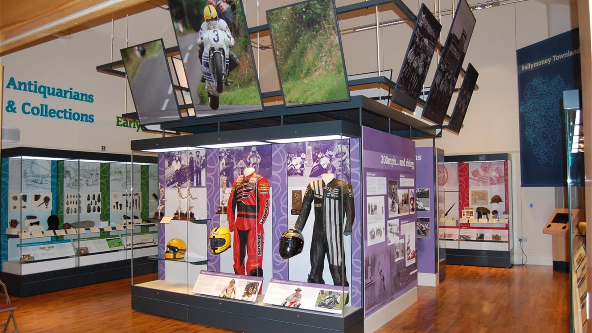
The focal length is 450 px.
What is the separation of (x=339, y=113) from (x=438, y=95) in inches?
70.3

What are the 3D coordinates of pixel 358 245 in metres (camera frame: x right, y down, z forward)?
(0.76, 0.97, 5.53)

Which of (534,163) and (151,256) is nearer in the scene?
(151,256)

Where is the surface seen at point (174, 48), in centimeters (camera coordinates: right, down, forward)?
(-176, -171, 656)

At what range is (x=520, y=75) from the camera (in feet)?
32.4

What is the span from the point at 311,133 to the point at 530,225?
25.9ft

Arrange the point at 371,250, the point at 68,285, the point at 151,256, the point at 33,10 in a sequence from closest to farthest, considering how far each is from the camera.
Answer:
the point at 33,10 → the point at 371,250 → the point at 151,256 → the point at 68,285

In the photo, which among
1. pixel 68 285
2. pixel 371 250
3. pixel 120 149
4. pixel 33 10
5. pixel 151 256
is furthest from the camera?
pixel 120 149

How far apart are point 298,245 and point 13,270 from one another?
551cm

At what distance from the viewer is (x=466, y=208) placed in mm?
10992

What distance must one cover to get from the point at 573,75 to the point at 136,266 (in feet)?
29.4

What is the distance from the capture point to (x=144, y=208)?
923 centimetres

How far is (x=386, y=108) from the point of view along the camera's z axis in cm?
621

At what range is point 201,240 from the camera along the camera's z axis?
6.62 meters

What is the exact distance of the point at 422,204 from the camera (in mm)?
8539

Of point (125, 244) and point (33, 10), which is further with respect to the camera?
point (125, 244)

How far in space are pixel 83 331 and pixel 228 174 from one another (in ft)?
8.94

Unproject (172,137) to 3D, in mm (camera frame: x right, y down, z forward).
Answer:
(-1803, -429, 6613)

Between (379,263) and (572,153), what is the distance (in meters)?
3.53

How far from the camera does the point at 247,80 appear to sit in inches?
226

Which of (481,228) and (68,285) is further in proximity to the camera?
(481,228)

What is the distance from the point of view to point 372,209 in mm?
5809

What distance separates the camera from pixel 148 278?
716cm
